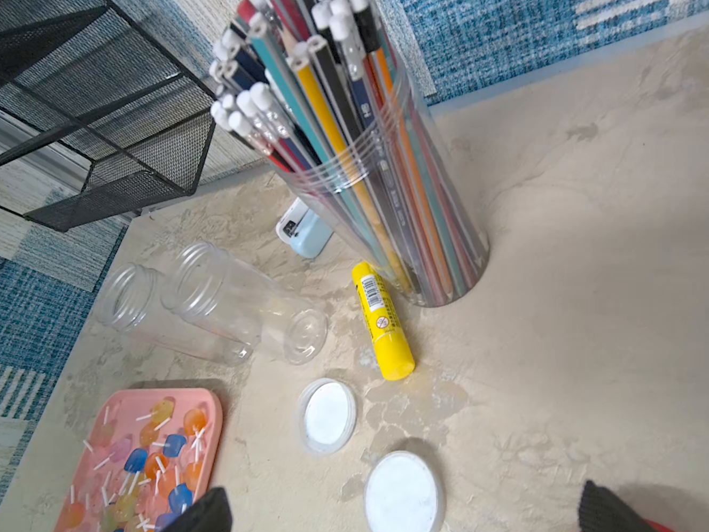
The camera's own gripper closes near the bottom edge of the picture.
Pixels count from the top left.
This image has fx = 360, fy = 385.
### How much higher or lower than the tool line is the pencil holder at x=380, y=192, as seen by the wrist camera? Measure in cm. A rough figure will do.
up 5

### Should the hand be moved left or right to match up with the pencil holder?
left

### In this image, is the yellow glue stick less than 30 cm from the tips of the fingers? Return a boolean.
true

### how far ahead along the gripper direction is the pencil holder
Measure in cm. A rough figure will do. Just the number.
13

